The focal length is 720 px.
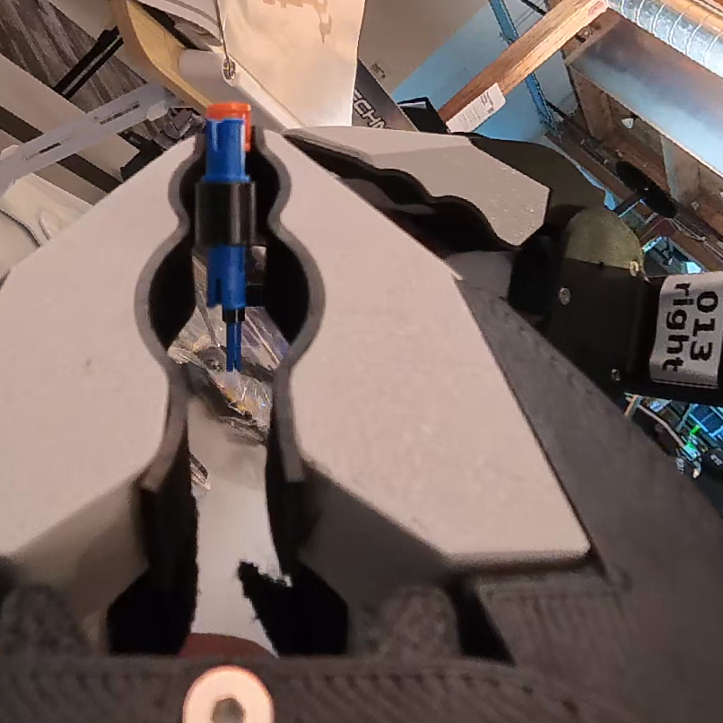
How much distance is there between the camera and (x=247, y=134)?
0.386ft

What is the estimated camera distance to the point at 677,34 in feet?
13.687

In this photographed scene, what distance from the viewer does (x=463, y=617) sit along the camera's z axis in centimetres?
6.8

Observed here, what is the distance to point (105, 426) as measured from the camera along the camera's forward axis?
0.074 m

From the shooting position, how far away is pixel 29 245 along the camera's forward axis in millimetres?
431

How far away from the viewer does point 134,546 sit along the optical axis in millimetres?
73

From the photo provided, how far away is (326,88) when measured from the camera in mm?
519

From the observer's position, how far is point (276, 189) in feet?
0.365

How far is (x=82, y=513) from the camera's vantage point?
6.7 centimetres
